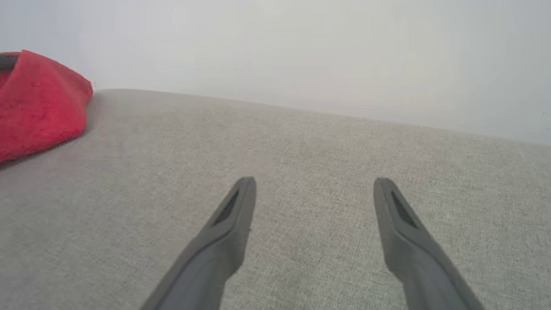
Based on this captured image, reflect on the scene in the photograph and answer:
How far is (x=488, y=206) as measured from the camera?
0.18m

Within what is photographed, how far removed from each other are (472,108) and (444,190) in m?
0.33

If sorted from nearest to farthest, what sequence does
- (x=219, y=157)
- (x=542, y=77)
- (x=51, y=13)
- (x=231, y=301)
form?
(x=231, y=301) < (x=219, y=157) < (x=542, y=77) < (x=51, y=13)

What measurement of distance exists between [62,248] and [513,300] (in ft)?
0.94

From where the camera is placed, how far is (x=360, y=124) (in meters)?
0.32

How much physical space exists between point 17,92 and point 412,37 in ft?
1.69

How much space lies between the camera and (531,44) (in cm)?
37.2

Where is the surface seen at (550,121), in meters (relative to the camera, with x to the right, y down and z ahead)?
(0.415, -0.052, 0.402)

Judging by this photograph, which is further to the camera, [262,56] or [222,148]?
[262,56]

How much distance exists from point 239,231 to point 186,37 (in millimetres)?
671

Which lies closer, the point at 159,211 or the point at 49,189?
the point at 159,211

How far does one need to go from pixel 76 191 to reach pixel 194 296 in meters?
0.27

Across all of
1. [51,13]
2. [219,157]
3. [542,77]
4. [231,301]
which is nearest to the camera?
[231,301]

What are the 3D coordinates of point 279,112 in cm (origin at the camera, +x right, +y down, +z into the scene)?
(0.5, -5.4, 38.0)

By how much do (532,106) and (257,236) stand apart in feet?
1.53

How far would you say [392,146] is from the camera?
266 mm

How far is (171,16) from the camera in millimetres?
665

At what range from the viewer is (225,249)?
0.09m

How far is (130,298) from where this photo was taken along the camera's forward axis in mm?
182

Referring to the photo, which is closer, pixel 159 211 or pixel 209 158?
pixel 159 211

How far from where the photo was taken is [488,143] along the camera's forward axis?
0.25 m

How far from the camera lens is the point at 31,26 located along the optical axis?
0.93 m

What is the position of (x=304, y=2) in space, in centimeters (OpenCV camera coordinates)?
(5.0, -26.0, 50.9)
